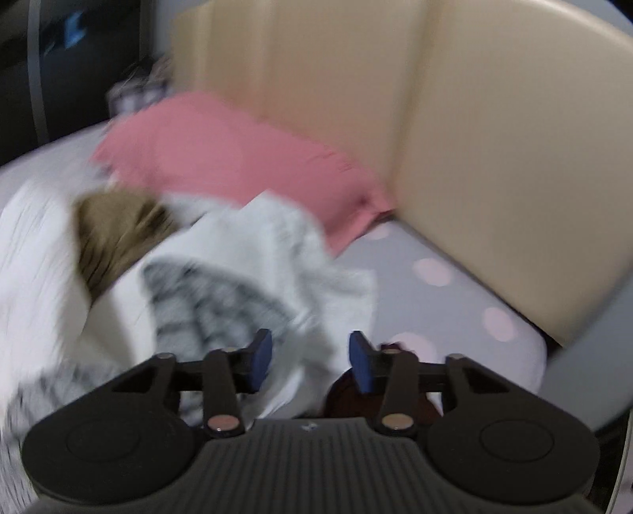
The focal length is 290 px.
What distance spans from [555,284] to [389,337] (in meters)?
0.307

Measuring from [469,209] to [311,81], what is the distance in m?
0.437

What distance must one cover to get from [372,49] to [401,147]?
0.657 feet

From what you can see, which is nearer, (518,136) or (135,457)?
(135,457)

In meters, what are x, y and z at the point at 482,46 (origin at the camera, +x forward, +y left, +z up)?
(0.294, -0.256, 0.327)

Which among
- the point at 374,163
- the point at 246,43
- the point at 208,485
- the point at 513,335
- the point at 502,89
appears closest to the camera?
the point at 208,485

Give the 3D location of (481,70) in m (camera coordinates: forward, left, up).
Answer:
(0.318, -0.256, 0.293)

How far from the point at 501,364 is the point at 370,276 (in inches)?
9.89

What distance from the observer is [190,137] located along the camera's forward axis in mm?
528

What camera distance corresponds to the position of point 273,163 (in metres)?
0.491

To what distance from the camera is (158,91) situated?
121.7 centimetres

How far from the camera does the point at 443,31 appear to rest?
0.323m

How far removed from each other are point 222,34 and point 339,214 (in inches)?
31.46

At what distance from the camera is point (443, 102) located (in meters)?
0.393

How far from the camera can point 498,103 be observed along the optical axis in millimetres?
326

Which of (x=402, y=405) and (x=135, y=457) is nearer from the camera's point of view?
(x=135, y=457)

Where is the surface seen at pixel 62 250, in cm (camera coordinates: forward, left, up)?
(18.3, 20.9, 1.3)

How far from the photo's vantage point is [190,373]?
8.0 centimetres

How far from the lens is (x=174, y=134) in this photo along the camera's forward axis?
535mm

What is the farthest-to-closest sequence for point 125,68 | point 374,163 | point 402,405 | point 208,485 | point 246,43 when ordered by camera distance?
point 125,68
point 246,43
point 374,163
point 402,405
point 208,485

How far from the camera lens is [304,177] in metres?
0.483

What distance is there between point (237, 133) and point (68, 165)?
0.691 m
